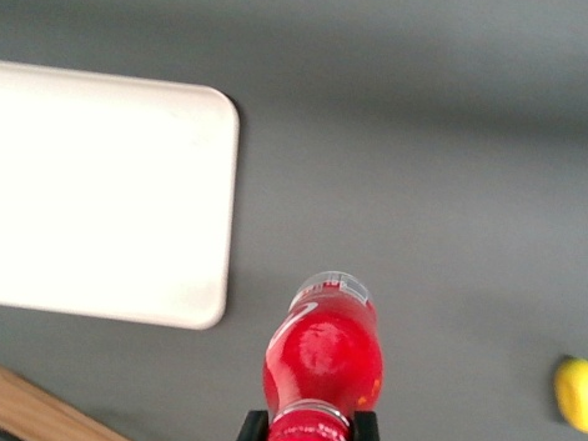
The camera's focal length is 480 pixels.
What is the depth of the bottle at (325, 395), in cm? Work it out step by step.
Physical size ≈ 4.2 cm
Endpoints: (264, 394), (377, 397)
Size in the image = sqrt((377 - 264)^2 + (397 - 394)^2) = 113 px
Distance = focal length * physical size / size in the image = 480 * 4.2 / 113 = 17.8 cm
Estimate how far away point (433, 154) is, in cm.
52.5
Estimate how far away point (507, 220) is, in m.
0.539
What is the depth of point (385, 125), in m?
0.519
